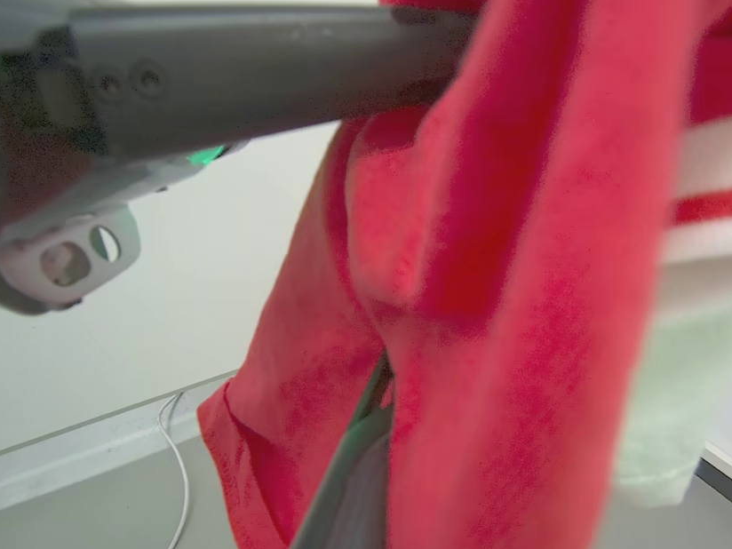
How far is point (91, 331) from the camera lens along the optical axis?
0.622m

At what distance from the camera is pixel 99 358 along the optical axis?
0.631 meters

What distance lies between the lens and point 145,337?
64.5 centimetres

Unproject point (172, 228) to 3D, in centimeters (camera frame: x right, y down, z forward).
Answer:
(-26.1, -6.0, 62.9)

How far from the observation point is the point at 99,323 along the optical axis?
625 millimetres

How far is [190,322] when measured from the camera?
2.174ft

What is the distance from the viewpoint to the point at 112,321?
62.8 cm

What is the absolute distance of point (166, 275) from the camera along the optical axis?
2.099ft

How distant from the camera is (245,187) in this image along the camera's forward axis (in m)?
0.648

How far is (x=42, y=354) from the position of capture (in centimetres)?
60.5

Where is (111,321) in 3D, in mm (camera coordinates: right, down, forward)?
(-348, 66, 627)

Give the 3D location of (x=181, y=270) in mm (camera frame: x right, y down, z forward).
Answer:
(-259, -4, 646)
